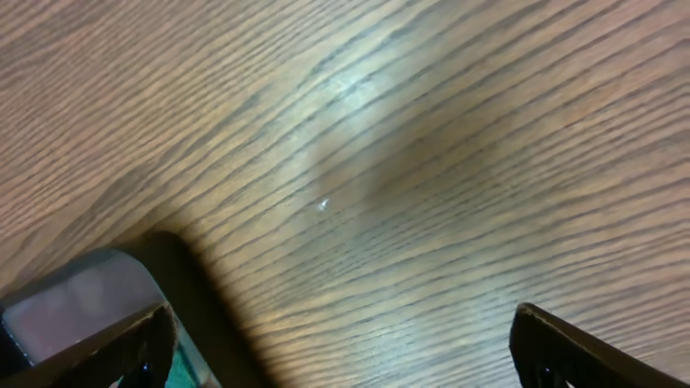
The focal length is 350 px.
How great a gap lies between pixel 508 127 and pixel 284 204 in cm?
12.7

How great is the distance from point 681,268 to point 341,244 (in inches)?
7.11

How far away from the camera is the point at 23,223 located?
236 mm

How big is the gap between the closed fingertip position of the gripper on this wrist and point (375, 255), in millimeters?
112

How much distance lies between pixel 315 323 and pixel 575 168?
0.567ft

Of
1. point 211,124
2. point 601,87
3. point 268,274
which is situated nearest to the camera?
point 601,87

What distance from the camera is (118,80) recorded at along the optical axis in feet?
0.65

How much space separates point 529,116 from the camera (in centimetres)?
17.3

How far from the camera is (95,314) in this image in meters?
0.24

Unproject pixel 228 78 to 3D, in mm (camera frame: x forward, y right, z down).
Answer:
(189, -62, -62)

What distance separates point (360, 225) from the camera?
0.20 m

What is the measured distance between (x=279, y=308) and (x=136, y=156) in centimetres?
12.9

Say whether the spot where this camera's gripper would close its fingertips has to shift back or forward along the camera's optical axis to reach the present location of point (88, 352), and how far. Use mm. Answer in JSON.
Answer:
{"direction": "back", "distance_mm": 30}

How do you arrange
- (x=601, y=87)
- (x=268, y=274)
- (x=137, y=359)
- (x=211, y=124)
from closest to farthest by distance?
(x=137, y=359) → (x=601, y=87) → (x=211, y=124) → (x=268, y=274)

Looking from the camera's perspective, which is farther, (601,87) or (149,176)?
(149,176)

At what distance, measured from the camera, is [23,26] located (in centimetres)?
19.8

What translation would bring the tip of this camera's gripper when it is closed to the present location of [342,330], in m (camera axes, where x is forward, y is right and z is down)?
(0.127, 0.000, 0.053)

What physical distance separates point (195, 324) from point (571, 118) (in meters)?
0.23

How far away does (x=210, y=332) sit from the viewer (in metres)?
0.21

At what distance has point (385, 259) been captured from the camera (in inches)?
8.06

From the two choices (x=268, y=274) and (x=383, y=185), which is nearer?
(x=383, y=185)

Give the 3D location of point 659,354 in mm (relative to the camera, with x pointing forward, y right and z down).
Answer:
(196, 179, 91)

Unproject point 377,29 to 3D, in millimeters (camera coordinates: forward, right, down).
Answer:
(172, 18, -81)

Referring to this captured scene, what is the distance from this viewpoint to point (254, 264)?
218mm

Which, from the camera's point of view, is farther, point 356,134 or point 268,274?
point 268,274

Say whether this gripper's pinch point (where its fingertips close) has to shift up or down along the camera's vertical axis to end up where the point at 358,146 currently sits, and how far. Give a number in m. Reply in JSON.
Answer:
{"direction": "up", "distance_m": 0.060}

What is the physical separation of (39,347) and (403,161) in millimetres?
301
